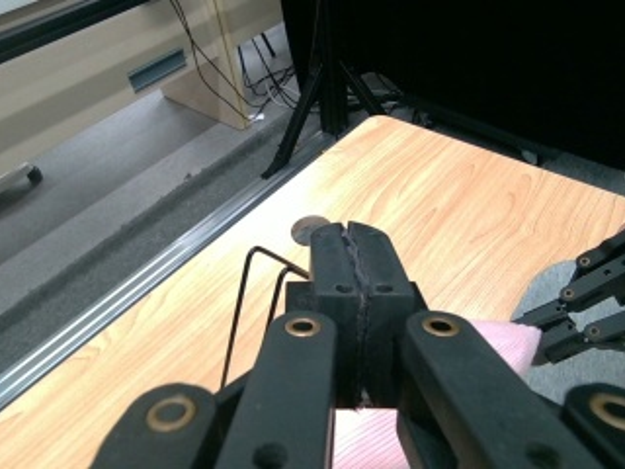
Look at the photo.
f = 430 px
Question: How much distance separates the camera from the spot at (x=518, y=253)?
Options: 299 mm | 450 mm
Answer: 450 mm

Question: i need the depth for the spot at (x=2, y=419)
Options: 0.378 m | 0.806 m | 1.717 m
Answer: 0.378 m

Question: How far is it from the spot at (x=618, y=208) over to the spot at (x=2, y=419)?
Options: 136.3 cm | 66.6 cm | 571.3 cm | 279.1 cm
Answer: 66.6 cm

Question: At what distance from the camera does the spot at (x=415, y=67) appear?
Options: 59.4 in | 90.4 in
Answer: 59.4 in

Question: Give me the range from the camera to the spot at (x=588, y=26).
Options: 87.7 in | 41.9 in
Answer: 41.9 in

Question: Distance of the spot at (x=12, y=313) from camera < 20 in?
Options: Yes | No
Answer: No

